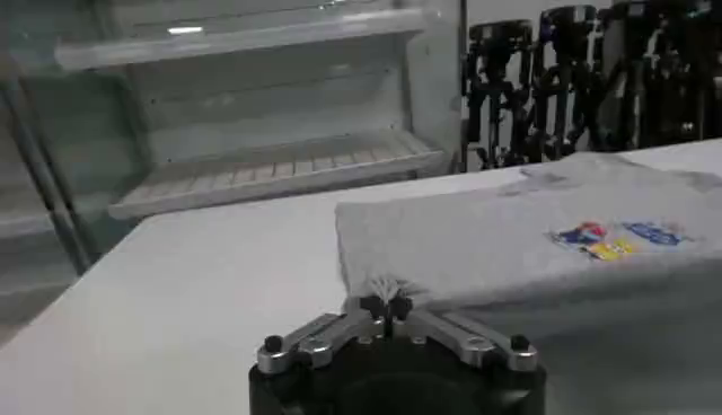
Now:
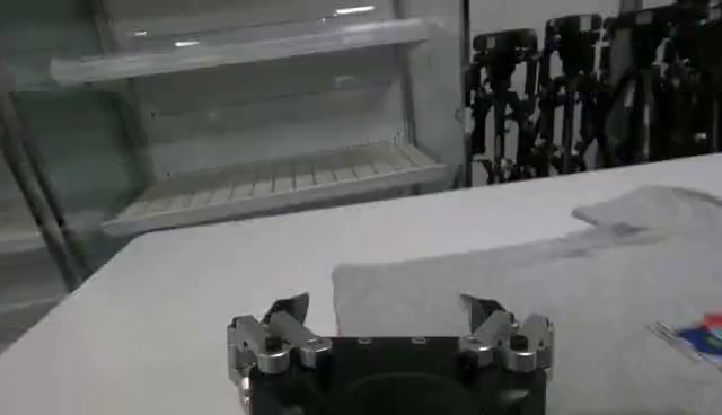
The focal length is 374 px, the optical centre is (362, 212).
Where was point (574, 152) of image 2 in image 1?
[566, 141]
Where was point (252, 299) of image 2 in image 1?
[263, 273]
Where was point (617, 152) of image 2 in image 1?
[608, 142]
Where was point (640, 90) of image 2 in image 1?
[631, 81]
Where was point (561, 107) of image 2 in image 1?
[554, 97]
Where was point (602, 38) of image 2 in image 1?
[596, 29]
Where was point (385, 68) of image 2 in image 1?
[383, 56]
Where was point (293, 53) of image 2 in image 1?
[294, 41]
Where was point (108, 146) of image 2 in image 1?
[111, 131]
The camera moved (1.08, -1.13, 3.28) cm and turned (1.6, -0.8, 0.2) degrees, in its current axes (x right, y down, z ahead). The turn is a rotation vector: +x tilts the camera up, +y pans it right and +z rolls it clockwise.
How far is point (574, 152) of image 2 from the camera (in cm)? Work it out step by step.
In image 1: (566, 141)
Lens distortion: small
With the camera's turn undone = (566, 141) rotated by (-1.6, 0.8, -0.2) degrees = (572, 151)
Shift in x = 572 - 574 = -2 px, too small to triangulate
Depth: about 132.8 cm
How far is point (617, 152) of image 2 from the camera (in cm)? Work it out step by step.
In image 1: (608, 142)
Lens distortion: small
With the camera's turn undone = (608, 142) rotated by (-1.6, 0.8, -0.2) degrees = (614, 151)
Shift in x = 614 - 617 = -3 px, too small to triangulate
Depth: about 134.9 cm
